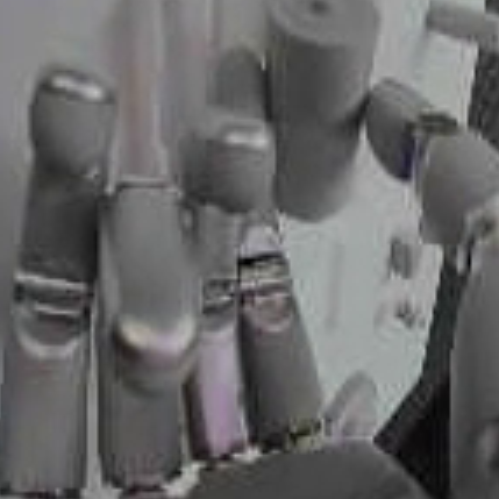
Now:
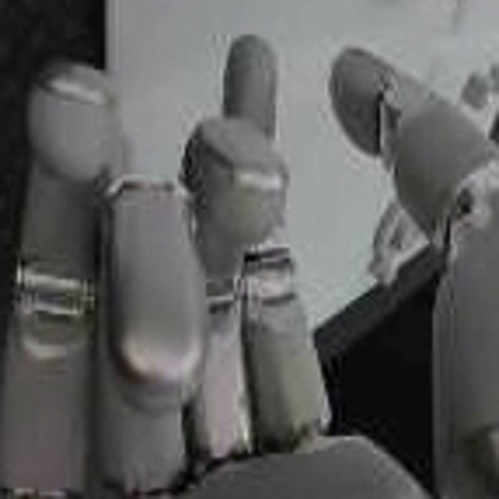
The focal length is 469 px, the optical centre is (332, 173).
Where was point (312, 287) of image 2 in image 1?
out of view
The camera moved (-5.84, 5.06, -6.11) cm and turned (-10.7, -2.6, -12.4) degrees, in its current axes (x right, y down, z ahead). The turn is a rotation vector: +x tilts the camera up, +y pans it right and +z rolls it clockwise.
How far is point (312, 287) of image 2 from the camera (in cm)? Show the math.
Match in image 1: out of view, so can't triangulate
Depth by eye ≈ 35.0 cm
